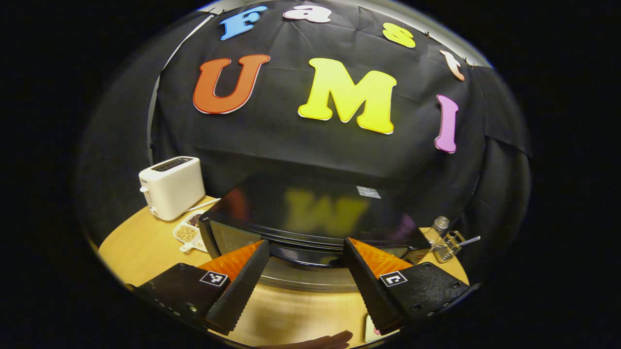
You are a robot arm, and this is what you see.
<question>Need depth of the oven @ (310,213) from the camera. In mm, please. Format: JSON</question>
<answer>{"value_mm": 199}</answer>
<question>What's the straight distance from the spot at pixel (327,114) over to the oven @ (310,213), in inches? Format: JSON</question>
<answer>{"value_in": 14}</answer>
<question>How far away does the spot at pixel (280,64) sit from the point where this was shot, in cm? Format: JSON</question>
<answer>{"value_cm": 38}</answer>
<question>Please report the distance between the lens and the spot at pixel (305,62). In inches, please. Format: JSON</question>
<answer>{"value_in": 15}</answer>
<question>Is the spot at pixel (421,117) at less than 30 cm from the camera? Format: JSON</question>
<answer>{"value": false}</answer>
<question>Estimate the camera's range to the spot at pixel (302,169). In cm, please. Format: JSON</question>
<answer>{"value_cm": 49}</answer>
